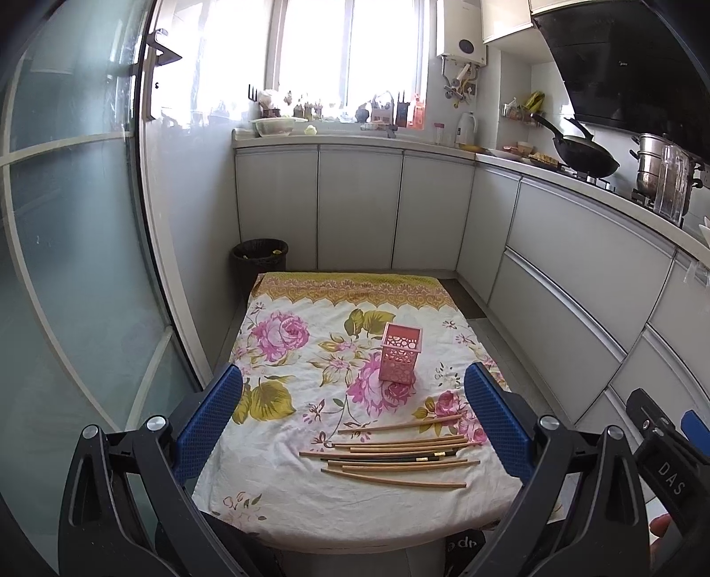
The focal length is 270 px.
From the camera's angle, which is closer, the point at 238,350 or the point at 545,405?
the point at 238,350

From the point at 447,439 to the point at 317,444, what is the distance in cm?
23.1

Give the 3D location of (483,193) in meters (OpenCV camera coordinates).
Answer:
(0.637, -0.484, 1.206)

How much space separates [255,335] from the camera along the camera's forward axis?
638 mm

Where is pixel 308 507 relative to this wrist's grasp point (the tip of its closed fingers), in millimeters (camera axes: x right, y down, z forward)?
(-69, 288, 177)

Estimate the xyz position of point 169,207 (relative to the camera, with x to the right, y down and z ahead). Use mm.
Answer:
(-489, -219, 576)

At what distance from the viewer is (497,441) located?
0.076 m

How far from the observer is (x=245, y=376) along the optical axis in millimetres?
526

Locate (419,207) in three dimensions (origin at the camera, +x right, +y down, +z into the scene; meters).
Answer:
(0.329, -0.426, 1.339)

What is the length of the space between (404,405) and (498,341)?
2.817 feet

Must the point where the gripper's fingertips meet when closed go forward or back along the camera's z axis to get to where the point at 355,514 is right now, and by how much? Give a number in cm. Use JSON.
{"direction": "forward", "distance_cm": 17.3}

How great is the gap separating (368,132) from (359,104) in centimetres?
31.8

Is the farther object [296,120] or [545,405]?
[296,120]

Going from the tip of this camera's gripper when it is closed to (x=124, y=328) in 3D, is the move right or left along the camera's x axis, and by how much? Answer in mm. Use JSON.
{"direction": "left", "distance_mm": 349}

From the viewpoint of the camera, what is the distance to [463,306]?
1387 mm

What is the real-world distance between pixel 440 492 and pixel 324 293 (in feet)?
2.028

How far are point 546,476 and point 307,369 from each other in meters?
0.560

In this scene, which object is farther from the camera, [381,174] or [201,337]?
[381,174]

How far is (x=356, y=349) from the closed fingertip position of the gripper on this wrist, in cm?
51.8

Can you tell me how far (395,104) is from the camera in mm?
1495

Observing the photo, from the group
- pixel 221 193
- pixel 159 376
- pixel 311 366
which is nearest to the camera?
pixel 159 376

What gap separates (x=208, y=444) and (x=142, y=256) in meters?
0.435

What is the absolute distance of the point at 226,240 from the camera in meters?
1.086

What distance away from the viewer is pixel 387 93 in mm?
1478

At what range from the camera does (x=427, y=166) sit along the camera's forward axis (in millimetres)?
1227

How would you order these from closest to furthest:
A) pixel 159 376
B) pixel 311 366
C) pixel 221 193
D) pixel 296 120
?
pixel 159 376 → pixel 311 366 → pixel 221 193 → pixel 296 120

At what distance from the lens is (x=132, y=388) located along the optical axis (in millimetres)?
293
